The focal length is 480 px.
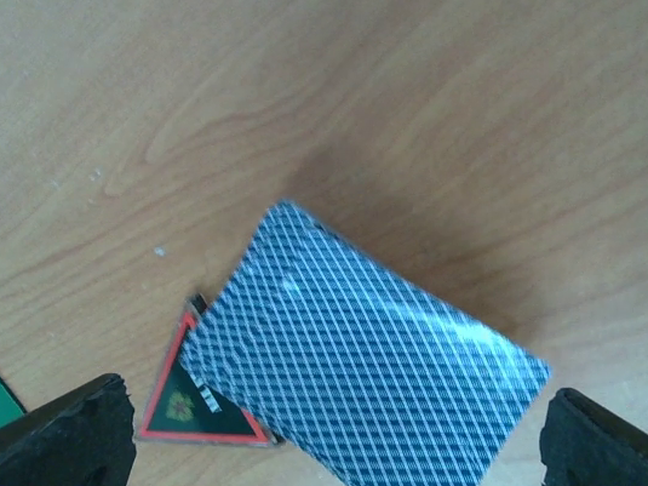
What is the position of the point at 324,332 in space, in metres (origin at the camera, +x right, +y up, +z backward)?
(0.000, -0.029, -0.152)

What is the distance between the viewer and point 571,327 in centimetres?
15.3

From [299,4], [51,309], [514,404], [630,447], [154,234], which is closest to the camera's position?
[630,447]

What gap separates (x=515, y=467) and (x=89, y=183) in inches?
8.17

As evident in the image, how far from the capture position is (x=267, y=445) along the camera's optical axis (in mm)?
181

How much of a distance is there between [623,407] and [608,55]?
0.113 meters

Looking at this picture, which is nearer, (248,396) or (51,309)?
(248,396)

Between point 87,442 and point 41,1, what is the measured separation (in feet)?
0.720

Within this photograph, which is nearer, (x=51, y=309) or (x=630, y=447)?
(x=630, y=447)

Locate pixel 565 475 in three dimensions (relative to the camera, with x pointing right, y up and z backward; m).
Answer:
(0.045, -0.044, -0.087)

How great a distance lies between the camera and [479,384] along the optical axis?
0.452 feet

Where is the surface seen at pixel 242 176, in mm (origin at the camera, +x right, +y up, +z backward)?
(-32, 27, -189)

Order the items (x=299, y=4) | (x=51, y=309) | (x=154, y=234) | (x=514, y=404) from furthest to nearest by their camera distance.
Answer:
(x=51, y=309) → (x=154, y=234) → (x=299, y=4) → (x=514, y=404)

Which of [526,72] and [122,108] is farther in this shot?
[122,108]

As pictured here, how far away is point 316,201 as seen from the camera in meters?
0.180

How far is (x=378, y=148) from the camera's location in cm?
17.2

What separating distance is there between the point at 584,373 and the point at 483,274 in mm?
45

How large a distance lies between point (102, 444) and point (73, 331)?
6.12 inches

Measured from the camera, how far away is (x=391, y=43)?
0.168 metres

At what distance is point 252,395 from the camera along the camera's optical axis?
154 mm

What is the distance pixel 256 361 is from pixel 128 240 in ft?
0.298

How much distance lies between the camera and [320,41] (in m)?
0.177

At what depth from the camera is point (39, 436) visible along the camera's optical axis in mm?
72
